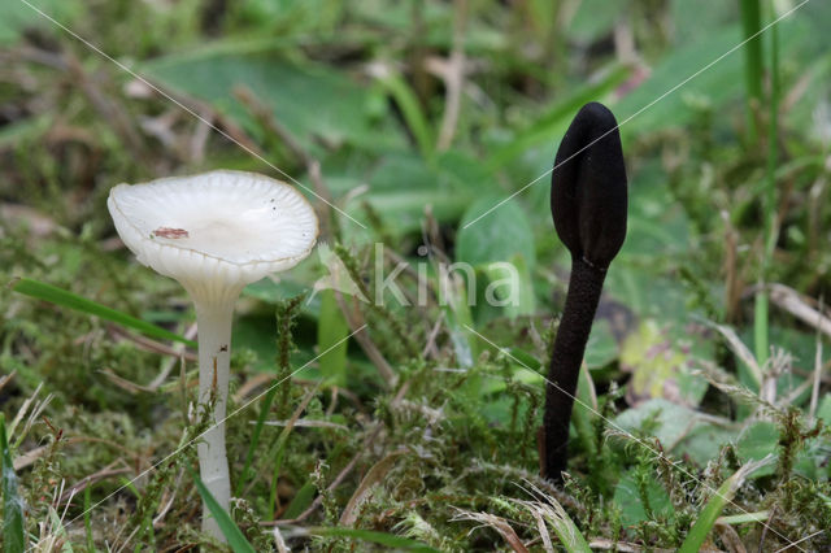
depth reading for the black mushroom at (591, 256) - 157 millimeters
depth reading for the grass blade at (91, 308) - 169 millimeters
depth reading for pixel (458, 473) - 178 millimeters
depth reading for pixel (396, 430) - 179 millimeters
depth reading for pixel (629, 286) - 219 millimeters
